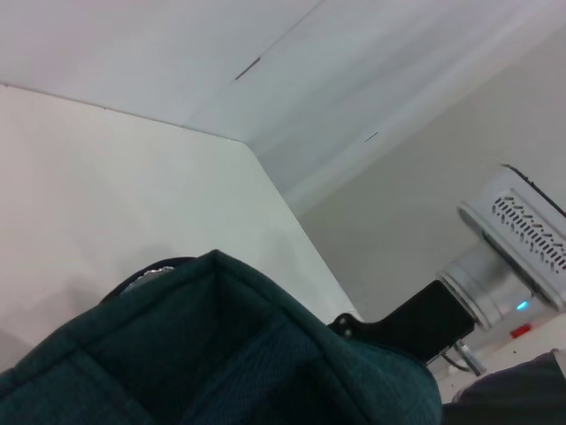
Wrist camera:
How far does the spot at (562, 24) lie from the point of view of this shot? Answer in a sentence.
In camera coordinates, the spot at (562, 24) has a depth of 148.8 centimetres.
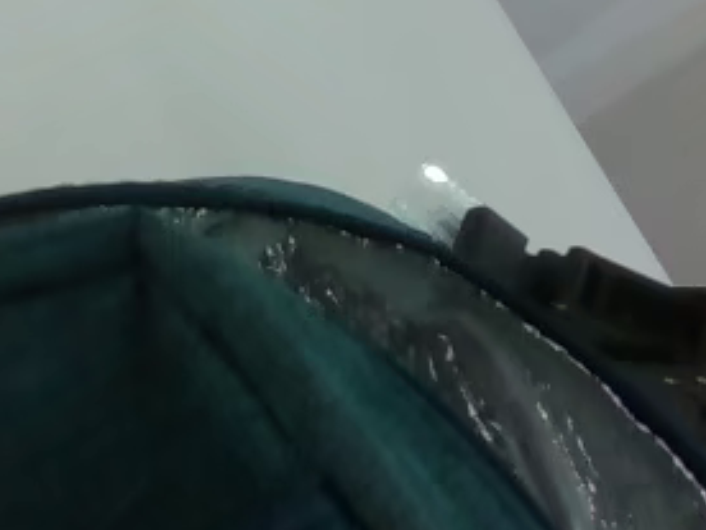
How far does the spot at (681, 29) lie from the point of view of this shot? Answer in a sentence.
In camera coordinates, the spot at (681, 29) has a depth of 165.7 centimetres.
